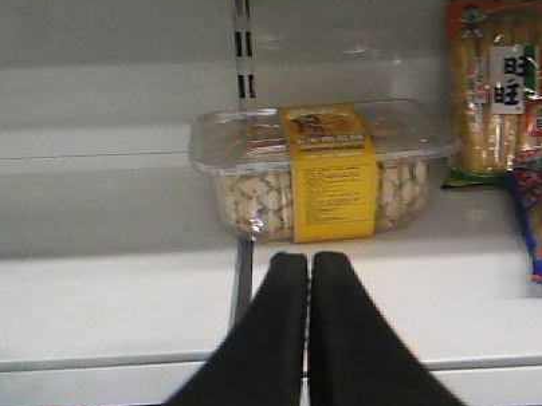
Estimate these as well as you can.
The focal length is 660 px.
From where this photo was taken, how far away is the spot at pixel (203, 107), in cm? 76.3
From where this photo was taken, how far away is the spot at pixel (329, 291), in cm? 10.1
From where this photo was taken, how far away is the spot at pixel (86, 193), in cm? 74.6
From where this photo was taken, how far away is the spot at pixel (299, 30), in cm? 71.7
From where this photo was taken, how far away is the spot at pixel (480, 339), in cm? 46.9
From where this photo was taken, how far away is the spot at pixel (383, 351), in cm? 8.5
